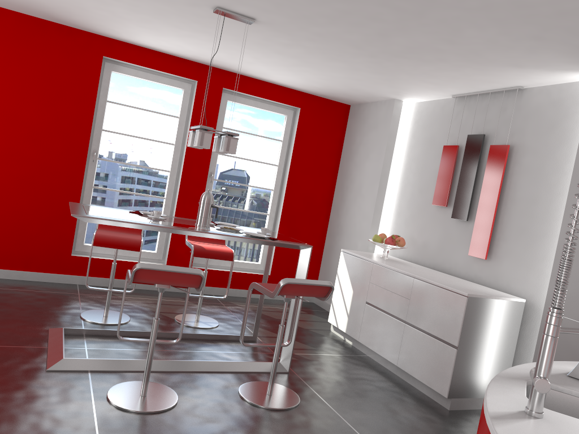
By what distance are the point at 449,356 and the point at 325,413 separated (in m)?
1.07

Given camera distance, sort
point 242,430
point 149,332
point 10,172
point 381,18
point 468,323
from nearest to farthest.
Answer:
point 242,430 → point 381,18 → point 468,323 → point 149,332 → point 10,172

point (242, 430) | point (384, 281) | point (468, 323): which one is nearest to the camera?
point (242, 430)

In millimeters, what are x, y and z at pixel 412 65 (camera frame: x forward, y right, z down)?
(4204, 1031, -1273)

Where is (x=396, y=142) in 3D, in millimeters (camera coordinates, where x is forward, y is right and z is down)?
(5804, 1234, -861)

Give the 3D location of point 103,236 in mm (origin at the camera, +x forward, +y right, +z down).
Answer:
(4177, -1547, 162)

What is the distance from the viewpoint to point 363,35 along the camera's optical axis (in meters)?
3.68

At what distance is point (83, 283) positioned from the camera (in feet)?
17.5

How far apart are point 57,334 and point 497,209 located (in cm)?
369

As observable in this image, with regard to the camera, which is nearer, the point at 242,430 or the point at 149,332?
the point at 242,430

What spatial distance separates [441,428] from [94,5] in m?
4.20

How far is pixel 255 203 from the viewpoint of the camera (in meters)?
6.19

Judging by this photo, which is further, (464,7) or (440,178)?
(440,178)

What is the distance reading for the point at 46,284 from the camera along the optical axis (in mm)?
5103

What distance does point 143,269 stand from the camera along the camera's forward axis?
273cm

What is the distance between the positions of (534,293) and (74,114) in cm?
458

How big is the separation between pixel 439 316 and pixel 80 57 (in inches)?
166

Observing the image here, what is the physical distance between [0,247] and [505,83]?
4975 mm

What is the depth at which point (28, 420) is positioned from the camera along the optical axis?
8.33 ft

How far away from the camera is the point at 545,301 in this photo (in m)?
3.59

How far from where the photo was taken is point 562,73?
147 inches

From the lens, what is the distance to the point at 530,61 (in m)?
3.59

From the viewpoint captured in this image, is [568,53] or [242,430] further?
[568,53]
